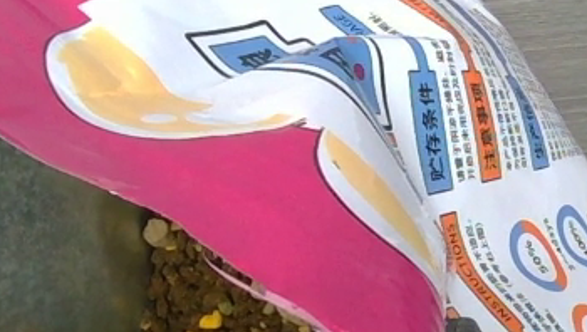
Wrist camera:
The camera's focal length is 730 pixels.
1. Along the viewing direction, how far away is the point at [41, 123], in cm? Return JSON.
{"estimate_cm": 11.3}
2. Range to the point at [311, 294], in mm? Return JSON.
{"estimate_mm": 101}
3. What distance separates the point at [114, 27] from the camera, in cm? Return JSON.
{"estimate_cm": 12.7}
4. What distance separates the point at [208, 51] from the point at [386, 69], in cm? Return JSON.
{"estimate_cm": 3.7}
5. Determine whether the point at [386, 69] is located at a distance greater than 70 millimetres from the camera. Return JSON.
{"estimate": true}
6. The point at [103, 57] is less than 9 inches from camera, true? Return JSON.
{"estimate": true}
